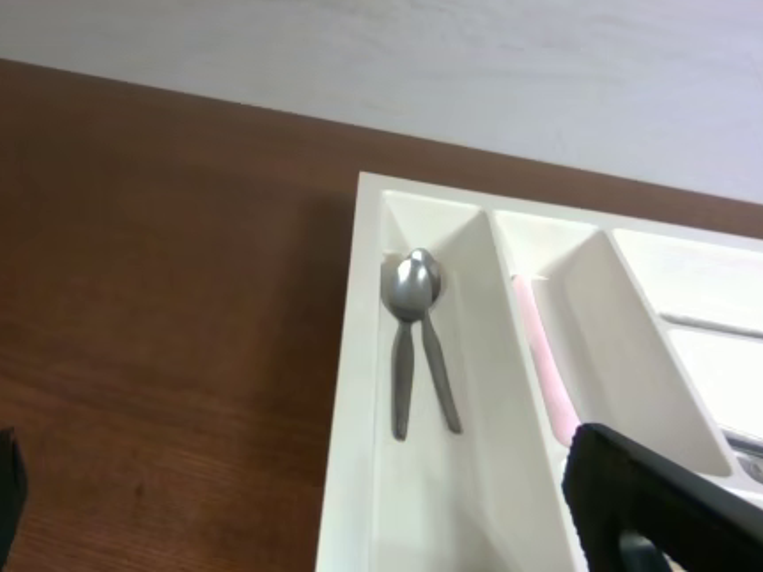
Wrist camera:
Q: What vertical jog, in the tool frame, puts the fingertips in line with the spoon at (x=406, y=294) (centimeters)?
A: 11.7 centimeters down.
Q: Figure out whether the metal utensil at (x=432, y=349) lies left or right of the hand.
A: Right.
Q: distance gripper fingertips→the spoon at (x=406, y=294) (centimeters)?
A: 28.9 centimeters.
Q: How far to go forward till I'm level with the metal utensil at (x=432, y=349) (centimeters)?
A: 21.8 centimeters.
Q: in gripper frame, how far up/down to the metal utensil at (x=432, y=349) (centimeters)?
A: 13.3 centimeters down.
